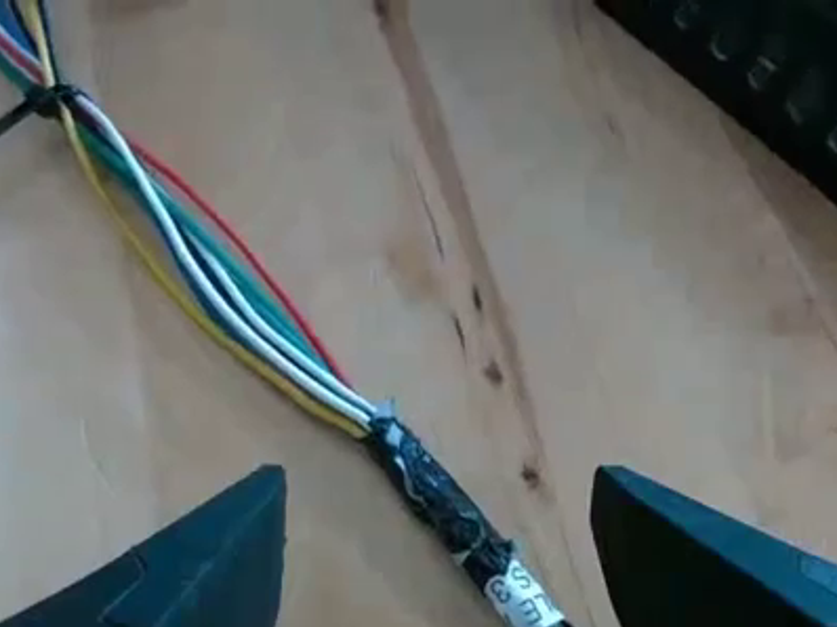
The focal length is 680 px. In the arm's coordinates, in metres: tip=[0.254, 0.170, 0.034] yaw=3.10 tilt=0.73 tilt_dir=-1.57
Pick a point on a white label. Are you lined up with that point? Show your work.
White label: pixel (516, 596)
Spot straight below the gripper: (439, 538)
Gap right in the picture: about 0.016 m
Gap up in the picture: about -0.013 m
Picture right, in the arm's axes = (cos(yaw), sin(yaw)) = (cos(3.10), sin(3.10)) = (-0.999, 0.042)
Picture up, in the arm's axes = (-sin(yaw), cos(yaw)) = (-0.042, -0.999)
Move = gap right * picture right + gap up * picture up = 0.016 * (-0.999, 0.042) + (-0.013) * (-0.042, -0.999) = (-0.015, 0.014) m
Goal = tip + move = (0.254, 0.170) + (-0.015, 0.014) = (0.239, 0.184) m
Length of the move = sqrt((-0.015)^2 + 0.014^2) = 0.021 m
Lined up (within 0.02 m)? 0.021 >= 0.02, so no
